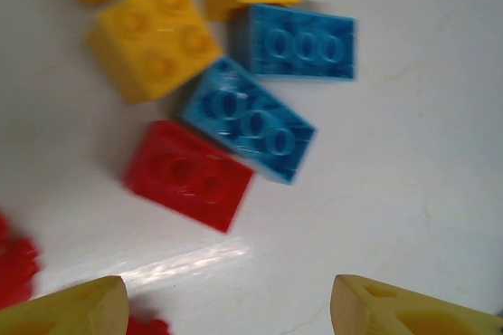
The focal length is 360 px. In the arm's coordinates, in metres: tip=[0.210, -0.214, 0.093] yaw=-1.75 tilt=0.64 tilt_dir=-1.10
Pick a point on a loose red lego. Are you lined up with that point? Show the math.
Loose red lego: pixel (190, 176)
Spot straight below the gripper: (140, 228)
Error right in the image ~ 0.016 m
Error up in the image ~ 0.025 m
Image right, in the arm's axes = (cos(yaw), sin(yaw)) = (cos(-1.75), sin(-1.75)) = (-0.178, -0.984)
Image up, in the arm's axes = (-sin(yaw), cos(yaw)) = (0.984, -0.178)
Move = error right * image right + error up * image up = 0.016 * (-0.178, -0.984) + 0.025 * (0.984, -0.178) = (0.022, -0.020) m
Goal = tip + move = (0.210, -0.214) + (0.022, -0.020) = (0.232, -0.234) m
Distance to move = sqrt(0.022**2 + (-0.020)**2) = 0.030 m
Lined up (within 0.02 m)? 0.030 >= 0.02, so no
